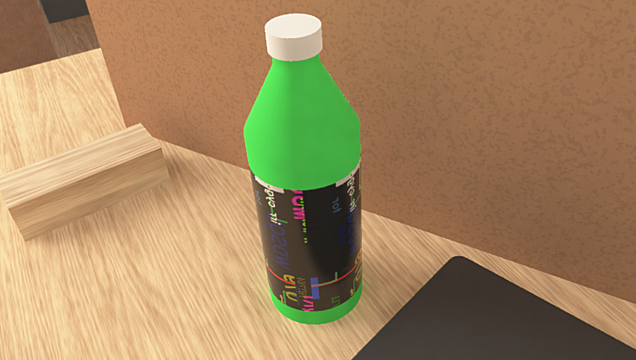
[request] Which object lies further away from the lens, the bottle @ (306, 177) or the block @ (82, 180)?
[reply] It would be the block.
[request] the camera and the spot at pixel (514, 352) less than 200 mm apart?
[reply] No
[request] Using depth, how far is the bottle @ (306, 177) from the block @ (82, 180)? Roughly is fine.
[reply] Roughly 258 mm in a straight line.
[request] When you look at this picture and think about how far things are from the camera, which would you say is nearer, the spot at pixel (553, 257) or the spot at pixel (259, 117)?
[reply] The spot at pixel (259, 117), I think.
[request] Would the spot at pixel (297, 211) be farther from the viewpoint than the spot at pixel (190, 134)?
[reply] No
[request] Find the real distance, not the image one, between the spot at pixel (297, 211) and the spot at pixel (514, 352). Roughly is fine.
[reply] About 170 mm.
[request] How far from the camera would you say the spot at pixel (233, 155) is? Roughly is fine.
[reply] I'd say 562 mm.
